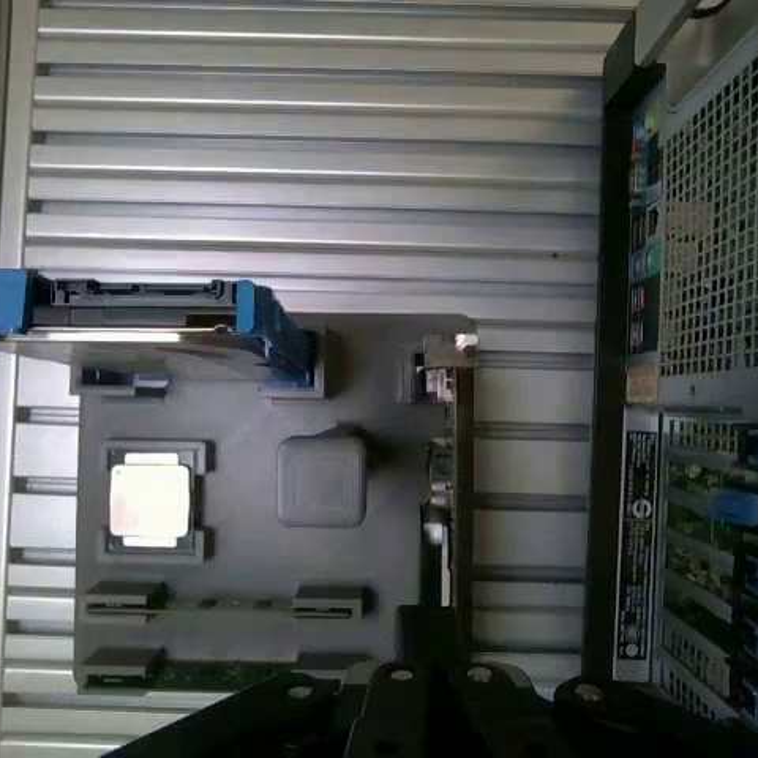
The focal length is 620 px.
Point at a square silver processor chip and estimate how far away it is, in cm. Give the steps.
Position in the image: (149, 493)
Opposite edges: (150, 463), (150, 547)
Apparent size = 547 - 463 = 84 px
Real size ≈ 4.4 cm
Distance from the camera = focal length * real size / apparent size = 620 * 4.4 / 84 = 32.5 cm
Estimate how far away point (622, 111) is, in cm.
32.8
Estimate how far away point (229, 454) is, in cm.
33.9
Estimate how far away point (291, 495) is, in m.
0.200
